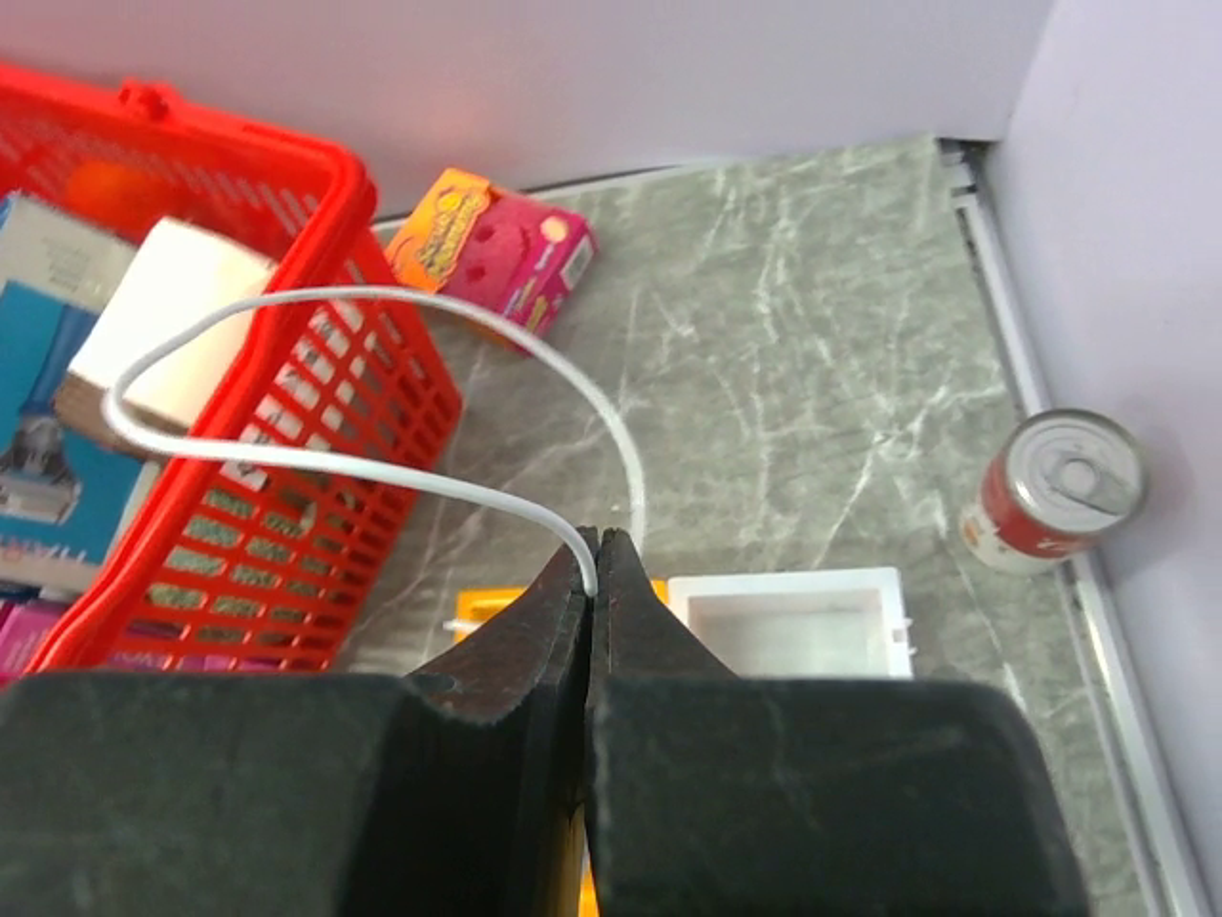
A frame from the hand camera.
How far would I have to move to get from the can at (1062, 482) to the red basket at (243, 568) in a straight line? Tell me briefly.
Straight line: 41.6 centimetres.

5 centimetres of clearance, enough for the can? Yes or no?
No.

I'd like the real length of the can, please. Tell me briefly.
11.0 centimetres, roughly.

